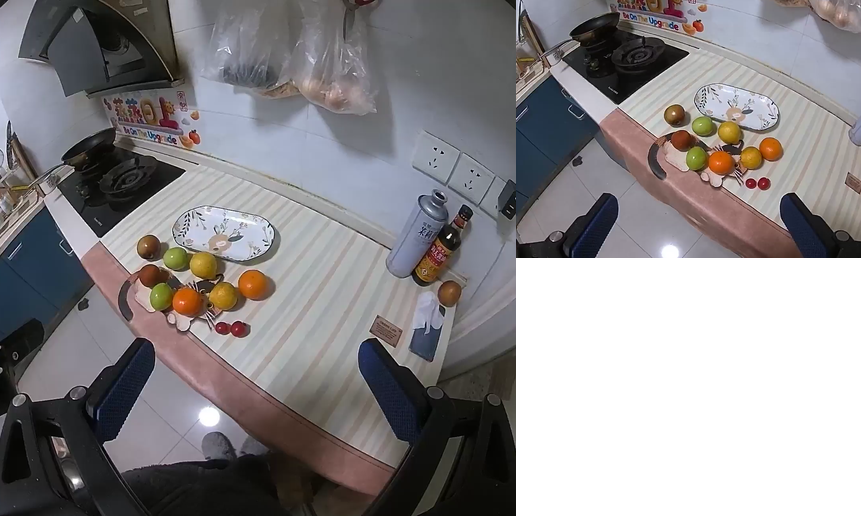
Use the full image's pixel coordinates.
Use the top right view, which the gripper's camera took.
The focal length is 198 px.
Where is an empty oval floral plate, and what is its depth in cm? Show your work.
Location: (736, 106)
Edge pixels: (695, 95), (779, 118)
Apparent span = sqrt((779 - 695)^2 + (118 - 95)^2) = 87 px
Physical span: about 28.7 cm
Depth = focal length * physical span / apparent span = 198 * 28.7 / 87 = 65.3 cm
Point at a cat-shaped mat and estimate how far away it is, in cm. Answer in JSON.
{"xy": [678, 158], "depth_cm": 55.2}
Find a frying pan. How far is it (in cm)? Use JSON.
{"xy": [594, 30], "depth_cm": 80.1}
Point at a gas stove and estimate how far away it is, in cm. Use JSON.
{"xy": [628, 63], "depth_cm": 78.1}
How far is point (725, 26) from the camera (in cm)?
70.2
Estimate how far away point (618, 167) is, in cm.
140.7
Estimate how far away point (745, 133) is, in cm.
59.2
